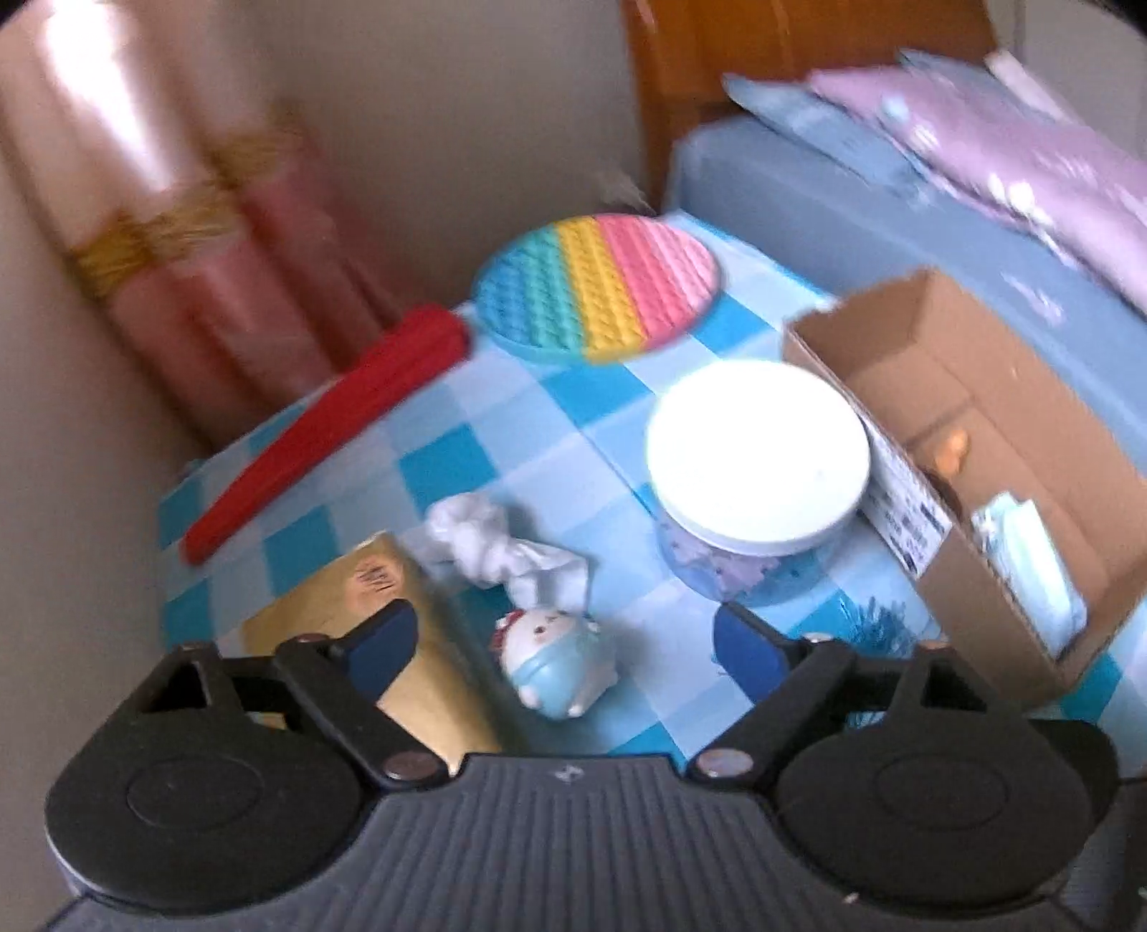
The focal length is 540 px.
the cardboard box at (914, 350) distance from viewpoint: 0.309 m
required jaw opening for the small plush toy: 0.043 m
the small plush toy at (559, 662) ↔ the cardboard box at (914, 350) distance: 0.312 m
